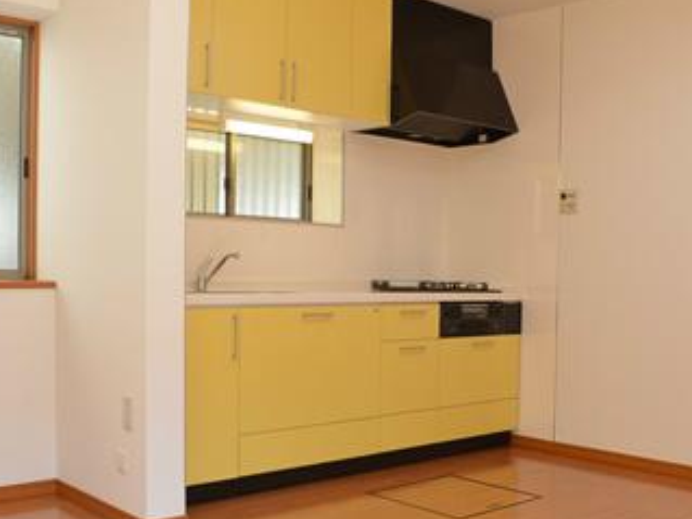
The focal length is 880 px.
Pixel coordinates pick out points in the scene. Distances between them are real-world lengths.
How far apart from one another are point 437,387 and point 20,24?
8.77 ft

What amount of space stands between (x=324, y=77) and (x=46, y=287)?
1648 millimetres

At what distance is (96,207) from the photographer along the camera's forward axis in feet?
12.1

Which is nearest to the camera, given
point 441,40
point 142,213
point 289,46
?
point 142,213

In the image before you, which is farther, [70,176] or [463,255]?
[463,255]

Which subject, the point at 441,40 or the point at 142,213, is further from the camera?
the point at 441,40

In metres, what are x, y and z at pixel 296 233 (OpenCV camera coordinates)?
(-0.27, -0.14, 4.79)

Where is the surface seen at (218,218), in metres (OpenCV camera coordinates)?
(-0.63, -0.20, 4.45)

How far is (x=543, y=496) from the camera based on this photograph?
3942mm

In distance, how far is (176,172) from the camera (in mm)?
3424

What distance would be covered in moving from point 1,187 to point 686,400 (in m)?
3.44

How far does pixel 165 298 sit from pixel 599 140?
2592 mm

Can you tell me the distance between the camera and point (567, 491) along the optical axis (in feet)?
13.2

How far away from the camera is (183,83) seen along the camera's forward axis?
3.46 m

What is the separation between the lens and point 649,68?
4558 mm

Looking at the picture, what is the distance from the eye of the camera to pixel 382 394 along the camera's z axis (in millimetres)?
4363

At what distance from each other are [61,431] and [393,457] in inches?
64.5

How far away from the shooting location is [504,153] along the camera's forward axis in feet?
17.2

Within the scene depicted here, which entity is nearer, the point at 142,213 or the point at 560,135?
the point at 142,213

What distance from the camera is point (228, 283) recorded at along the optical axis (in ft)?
14.6

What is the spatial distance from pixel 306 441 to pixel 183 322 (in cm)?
96

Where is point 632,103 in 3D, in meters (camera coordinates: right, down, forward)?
(1.50, -0.82, 4.62)

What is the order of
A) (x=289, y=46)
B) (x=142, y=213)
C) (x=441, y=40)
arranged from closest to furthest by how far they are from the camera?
(x=142, y=213), (x=289, y=46), (x=441, y=40)
